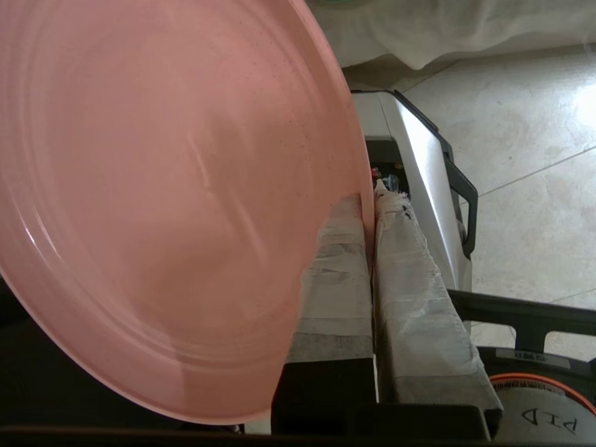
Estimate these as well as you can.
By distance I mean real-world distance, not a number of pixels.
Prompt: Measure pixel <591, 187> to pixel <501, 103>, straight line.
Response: Looks like 290mm.

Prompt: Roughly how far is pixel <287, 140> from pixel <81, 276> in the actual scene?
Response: My estimate is 136mm.

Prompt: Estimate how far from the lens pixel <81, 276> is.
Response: It's roughly 222mm from the lens.

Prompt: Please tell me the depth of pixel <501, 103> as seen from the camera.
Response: Pixel <501, 103> sits about 910mm away.

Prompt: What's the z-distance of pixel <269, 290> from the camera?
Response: It's 202mm away.

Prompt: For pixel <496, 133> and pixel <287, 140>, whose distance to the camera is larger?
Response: That would be pixel <496, 133>.

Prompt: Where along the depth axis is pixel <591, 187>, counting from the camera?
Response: About 870mm.

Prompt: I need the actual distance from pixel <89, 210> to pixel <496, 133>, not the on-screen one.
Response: I'd say 955mm.

